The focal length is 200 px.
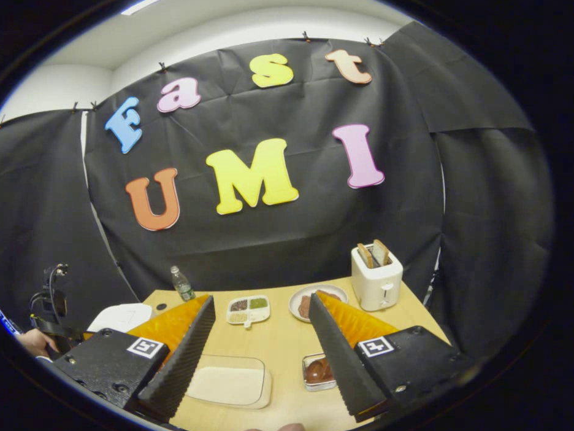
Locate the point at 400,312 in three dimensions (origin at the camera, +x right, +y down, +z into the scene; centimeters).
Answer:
(37.3, 33.5, 47.7)

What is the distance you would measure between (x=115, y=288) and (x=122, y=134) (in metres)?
0.981

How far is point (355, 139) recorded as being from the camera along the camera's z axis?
0.781m

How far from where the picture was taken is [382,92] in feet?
2.391

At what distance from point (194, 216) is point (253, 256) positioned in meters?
0.339

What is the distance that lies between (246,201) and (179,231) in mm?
363

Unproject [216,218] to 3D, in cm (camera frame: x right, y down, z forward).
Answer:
(-31.0, 1.3, 82.9)

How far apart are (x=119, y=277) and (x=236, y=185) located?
901mm

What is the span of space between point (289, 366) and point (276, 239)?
0.577m

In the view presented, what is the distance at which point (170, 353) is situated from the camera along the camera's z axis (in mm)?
57

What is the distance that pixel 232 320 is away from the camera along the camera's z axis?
0.575 m

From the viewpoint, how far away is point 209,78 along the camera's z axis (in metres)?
0.720

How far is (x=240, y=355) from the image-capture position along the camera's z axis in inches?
16.54

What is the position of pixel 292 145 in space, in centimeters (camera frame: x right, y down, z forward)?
(3.2, -33.9, 80.4)

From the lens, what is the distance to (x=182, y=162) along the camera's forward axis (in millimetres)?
784

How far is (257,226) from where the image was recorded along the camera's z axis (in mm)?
838

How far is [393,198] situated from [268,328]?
2.582 ft

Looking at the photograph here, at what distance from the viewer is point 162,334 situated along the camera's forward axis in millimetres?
70
